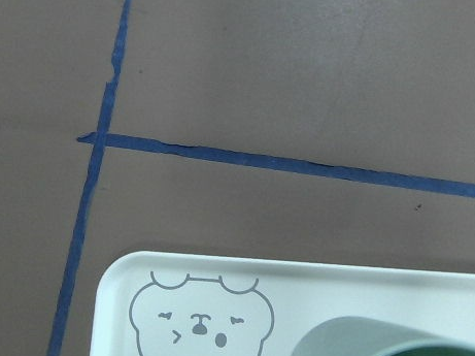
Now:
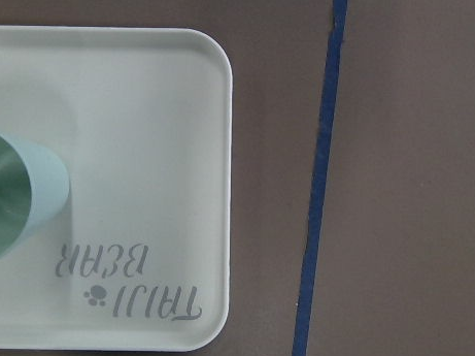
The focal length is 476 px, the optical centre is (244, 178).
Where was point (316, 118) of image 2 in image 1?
out of view
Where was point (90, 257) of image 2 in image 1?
out of view
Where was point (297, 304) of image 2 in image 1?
out of view
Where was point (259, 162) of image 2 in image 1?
out of view
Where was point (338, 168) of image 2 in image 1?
out of view
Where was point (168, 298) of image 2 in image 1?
out of view
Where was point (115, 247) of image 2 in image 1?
out of view
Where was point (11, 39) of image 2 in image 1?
[318, 272]
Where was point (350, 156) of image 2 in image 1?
out of view
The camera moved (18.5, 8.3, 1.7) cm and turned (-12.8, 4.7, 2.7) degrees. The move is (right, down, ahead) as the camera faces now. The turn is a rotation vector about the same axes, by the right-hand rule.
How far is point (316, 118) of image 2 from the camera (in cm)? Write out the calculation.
Same point in image 1: out of view, so can't triangulate
Depth: about 33.5 cm
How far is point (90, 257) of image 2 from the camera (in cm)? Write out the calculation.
Same point in image 1: out of view, so can't triangulate
Depth: about 33.9 cm
